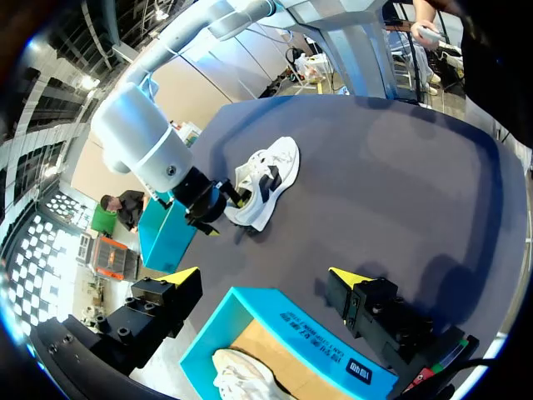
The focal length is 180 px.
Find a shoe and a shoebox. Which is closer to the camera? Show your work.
Shoe: pixel (269, 172), depth ≈ 44.6 cm
Shoebox: pixel (289, 342), depth ≈ 18.8 cm
Depths: 18.8 < 44.6
Closer: shoebox
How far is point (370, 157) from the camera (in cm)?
36.6
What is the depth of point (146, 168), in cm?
22.2
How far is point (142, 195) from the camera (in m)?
1.84
